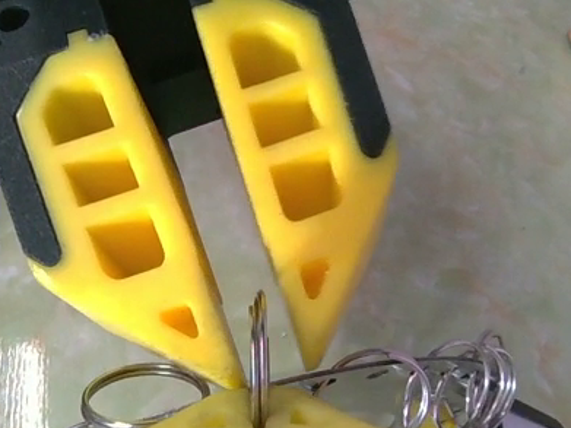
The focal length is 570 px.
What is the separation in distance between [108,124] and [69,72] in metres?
0.012

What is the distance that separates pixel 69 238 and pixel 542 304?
27.5 centimetres

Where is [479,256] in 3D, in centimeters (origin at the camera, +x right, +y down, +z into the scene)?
(10.5, 2.3, 31.8)

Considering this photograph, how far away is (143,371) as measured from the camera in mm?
259

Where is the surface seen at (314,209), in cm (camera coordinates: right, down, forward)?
(0.5, -0.1, 10.5)

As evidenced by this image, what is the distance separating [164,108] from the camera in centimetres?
14.4

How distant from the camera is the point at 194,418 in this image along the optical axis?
0.264 feet

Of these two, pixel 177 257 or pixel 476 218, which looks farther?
pixel 476 218

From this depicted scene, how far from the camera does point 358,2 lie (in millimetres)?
444

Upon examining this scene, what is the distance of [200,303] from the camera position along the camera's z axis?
0.091 m

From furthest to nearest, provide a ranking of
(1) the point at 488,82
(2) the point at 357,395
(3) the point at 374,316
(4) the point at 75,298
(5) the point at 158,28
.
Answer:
1. (1) the point at 488,82
2. (3) the point at 374,316
3. (2) the point at 357,395
4. (5) the point at 158,28
5. (4) the point at 75,298

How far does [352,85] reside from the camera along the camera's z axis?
0.096 m

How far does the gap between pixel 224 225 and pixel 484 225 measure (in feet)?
0.482

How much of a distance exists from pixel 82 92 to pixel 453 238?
0.867 feet

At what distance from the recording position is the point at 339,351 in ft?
0.933

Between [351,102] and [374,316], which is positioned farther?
[374,316]

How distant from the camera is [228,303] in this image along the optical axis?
29.5 cm

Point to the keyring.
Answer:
(257,325)
